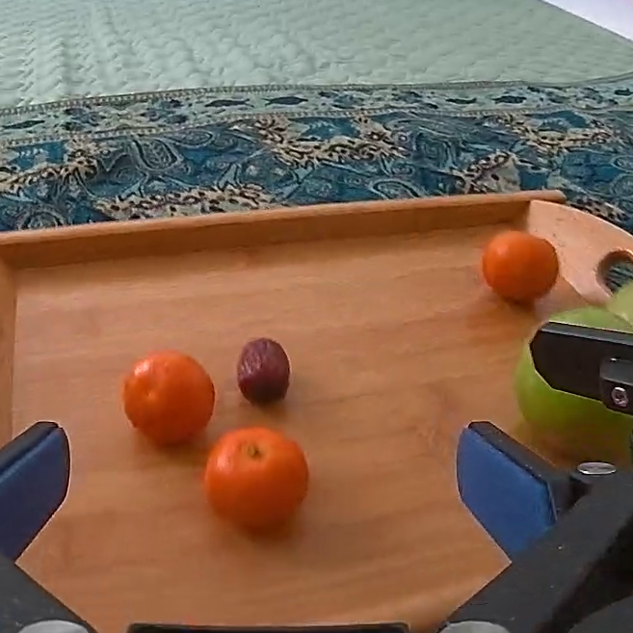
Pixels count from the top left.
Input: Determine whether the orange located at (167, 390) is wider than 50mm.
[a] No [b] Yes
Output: [a]
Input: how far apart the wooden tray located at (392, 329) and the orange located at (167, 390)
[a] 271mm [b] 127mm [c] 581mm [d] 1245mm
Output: [b]
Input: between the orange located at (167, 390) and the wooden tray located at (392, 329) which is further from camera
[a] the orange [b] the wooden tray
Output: [b]
